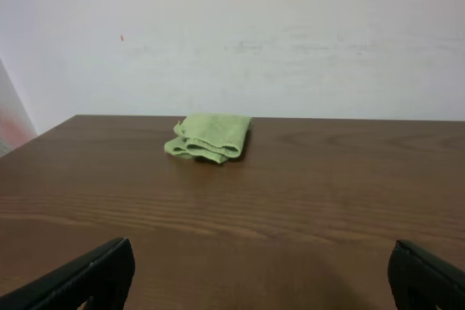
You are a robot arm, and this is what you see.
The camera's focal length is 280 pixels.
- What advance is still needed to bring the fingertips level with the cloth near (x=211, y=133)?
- Measured along the approach axis, the fingertips are short of the cloth near (x=211, y=133) by 15 inches.
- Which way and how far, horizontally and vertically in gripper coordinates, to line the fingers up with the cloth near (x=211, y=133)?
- Aligning the claw with the cloth near (x=211, y=133) in the tool frame takes 3 inches to the left and 4 inches down.
